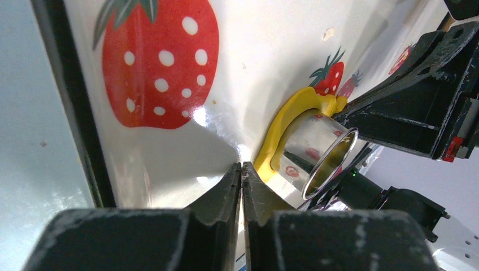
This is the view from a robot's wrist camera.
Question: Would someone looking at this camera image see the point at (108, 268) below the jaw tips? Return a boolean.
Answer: True

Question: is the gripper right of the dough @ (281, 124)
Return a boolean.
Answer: False

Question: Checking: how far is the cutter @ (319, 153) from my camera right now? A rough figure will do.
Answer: 149 mm

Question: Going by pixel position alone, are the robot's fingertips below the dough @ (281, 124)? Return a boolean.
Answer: True

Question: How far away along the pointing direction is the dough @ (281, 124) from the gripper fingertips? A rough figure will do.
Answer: 24 mm

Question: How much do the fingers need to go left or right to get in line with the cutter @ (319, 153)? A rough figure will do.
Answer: Right: 50 mm

